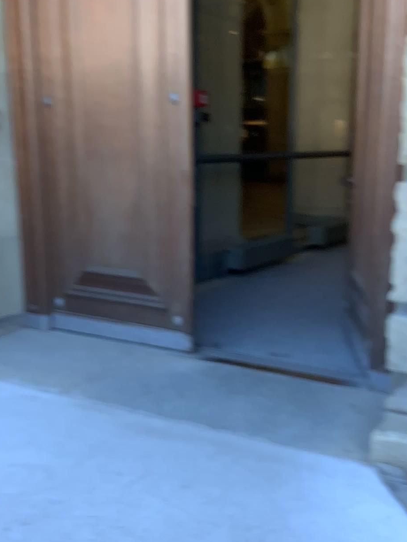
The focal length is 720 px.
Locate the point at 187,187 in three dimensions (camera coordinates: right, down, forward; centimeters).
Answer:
(-9, -48, 418)

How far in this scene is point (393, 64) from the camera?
10.3 feet

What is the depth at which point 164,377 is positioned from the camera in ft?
12.6

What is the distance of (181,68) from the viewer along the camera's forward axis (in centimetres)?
404

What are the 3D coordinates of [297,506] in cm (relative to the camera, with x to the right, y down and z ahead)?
(34, 85, 253)

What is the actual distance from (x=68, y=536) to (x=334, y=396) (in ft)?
5.35

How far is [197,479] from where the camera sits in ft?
9.00

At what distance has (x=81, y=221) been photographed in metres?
4.55

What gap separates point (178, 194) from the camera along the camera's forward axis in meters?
4.15

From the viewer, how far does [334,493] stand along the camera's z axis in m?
2.61

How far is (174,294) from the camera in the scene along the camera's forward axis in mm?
4266

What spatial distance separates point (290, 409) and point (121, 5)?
8.06ft

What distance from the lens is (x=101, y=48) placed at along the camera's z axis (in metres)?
4.27

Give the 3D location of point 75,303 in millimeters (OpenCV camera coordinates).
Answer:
(-837, 216, 4679)

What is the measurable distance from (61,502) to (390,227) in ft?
5.42

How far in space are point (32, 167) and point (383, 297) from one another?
2519 mm

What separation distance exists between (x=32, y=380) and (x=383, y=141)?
2.17 m
